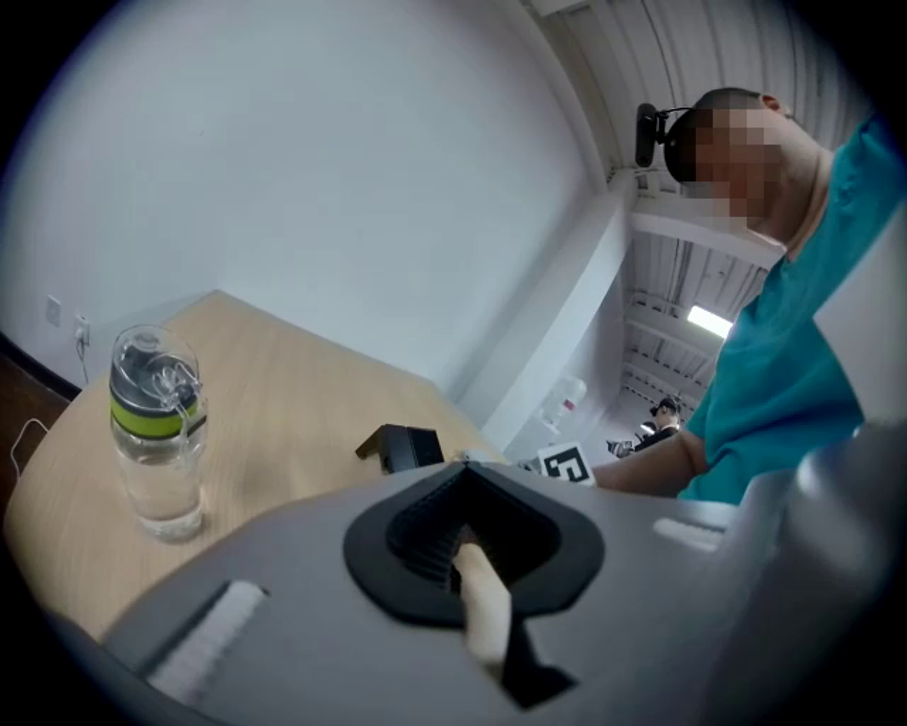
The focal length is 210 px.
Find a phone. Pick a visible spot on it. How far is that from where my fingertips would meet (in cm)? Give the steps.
Where the fingertips would meet: pixel (470, 461), depth ≈ 11.0 cm
Phone: pixel (403, 445), depth ≈ 30.5 cm
Forward = object depth - fingertip depth = 30.5 - 11.0 = 19.5 cm
Right of the fingertips ≈ -8.6 cm
Down from the fingertips ≈ 7.2 cm
Total distance = √(forward² + right² + down²) = √(19.5² + (-8.6)² + 7.2²) = 22.5 cm
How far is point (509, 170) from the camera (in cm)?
79.7
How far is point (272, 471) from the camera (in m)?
0.206
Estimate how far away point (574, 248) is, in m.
1.178
